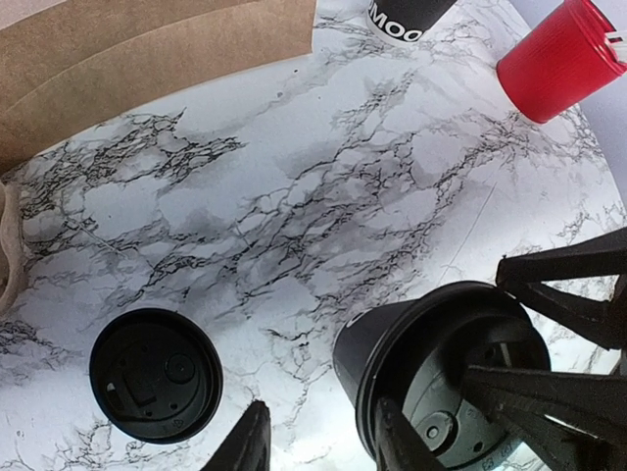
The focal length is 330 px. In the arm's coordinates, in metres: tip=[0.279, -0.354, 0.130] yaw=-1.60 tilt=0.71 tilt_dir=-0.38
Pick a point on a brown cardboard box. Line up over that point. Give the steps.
Brown cardboard box: pixel (83, 61)
Where the gripper would land: (270, 364)
Error right in the image ≈ -0.138 m
Error up in the image ≈ 0.180 m
Image right, in the arm's axes = (cos(yaw), sin(yaw)) = (cos(-1.60), sin(-1.60)) = (-0.029, -1.000)
Image up, in the arm's axes = (-sin(yaw), cos(yaw)) = (1.000, -0.029)
Move = error right × image right + error up × image up = -0.138 × (-0.029, -1.000) + 0.180 × (1.000, -0.029) = (0.184, 0.133) m
New position = tip + move = (0.279, -0.354) + (0.184, 0.133) = (0.463, -0.221) m
Distance to move = √(0.184² + 0.133²) = 0.227 m
Lined up before moving (within 0.02 m)? 0.227 ≥ 0.02, so no
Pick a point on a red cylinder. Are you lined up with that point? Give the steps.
Red cylinder: pixel (564, 61)
Where the gripper would land: (270, 364)
Error right in the image ≈ 0.287 m
Error up in the image ≈ 0.277 m
Image right, in the arm's axes = (cos(yaw), sin(yaw)) = (cos(-1.60), sin(-1.60)) = (-0.029, -1.000)
Image up, in the arm's axes = (-sin(yaw), cos(yaw)) = (1.000, -0.029)
Move = error right × image right + error up × image up = 0.287 × (-0.029, -1.000) + 0.277 × (1.000, -0.029) = (0.269, -0.295) m
New position = tip + move = (0.279, -0.354) + (0.269, -0.295) = (0.548, -0.649) m
Distance to move = √(0.269² + (-0.295)²) = 0.399 m
Lined up (within 0.02 m)? 0.399 ≥ 0.02, so no
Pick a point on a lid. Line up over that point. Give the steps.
Lid: pixel (155, 368)
Where the gripper would land: (270, 364)
Error right in the image ≈ -0.072 m
Error up in the image ≈ -0.002 m
Image right, in the arm's axes = (cos(yaw), sin(yaw)) = (cos(-1.60), sin(-1.60)) = (-0.029, -1.000)
Image up, in the arm's axes = (-sin(yaw), cos(yaw)) = (1.000, -0.029)
Move = error right × image right + error up × image up = -0.072 × (-0.029, -1.000) + (-0.002) × (1.000, -0.029) = (0.000, 0.072) m
New position = tip + move = (0.279, -0.354) + (0.000, 0.072) = (0.279, -0.282) m
Distance to move = √(0.000² + 0.072²) = 0.072 m
Lined up before moving (within 0.02 m)? 0.072 ≥ 0.02, so no
